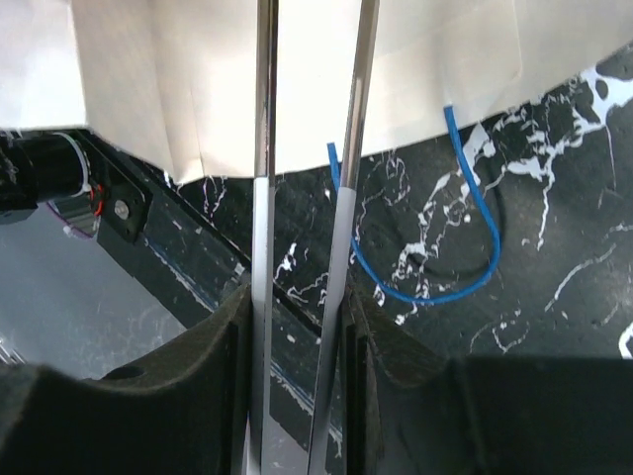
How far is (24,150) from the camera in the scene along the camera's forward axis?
38.8cm

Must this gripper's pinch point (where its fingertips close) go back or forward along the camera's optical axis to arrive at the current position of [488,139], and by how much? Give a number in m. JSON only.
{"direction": "forward", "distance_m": 0.093}

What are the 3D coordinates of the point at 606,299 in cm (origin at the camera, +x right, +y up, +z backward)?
(16.2, -3.5, -23.4)

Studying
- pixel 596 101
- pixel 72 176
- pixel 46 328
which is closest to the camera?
pixel 596 101

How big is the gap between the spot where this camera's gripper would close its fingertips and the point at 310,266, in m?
0.19

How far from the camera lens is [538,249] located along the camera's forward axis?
0.805 ft

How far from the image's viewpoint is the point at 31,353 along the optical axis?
697 mm

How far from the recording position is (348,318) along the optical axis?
0.11 meters

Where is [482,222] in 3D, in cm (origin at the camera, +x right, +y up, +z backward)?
(10.0, 0.9, -25.8)

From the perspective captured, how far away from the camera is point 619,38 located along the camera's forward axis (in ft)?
0.65

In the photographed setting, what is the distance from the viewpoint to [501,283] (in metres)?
0.26

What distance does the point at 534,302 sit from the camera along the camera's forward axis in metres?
0.26

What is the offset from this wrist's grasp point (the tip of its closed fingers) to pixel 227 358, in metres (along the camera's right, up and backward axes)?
(-0.011, -0.004, 0.069)

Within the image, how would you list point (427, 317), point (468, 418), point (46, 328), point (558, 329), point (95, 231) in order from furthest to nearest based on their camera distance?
point (46, 328), point (95, 231), point (427, 317), point (558, 329), point (468, 418)

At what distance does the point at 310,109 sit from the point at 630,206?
0.19 m

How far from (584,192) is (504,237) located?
0.158 feet

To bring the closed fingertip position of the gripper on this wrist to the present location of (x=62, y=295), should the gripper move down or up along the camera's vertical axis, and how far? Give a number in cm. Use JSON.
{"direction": "down", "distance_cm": 5.9}

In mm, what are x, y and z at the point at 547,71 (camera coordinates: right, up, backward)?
(117, 84, -214)

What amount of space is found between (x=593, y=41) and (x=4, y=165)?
0.42 metres

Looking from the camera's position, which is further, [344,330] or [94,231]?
[94,231]

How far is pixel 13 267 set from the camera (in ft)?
2.07

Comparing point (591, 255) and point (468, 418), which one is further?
point (591, 255)

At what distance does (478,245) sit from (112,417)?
0.849 feet

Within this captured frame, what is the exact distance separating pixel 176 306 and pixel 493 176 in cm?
33.1

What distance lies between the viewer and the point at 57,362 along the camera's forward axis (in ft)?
2.15

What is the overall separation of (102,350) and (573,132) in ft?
1.90

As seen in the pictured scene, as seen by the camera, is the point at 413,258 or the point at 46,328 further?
the point at 46,328
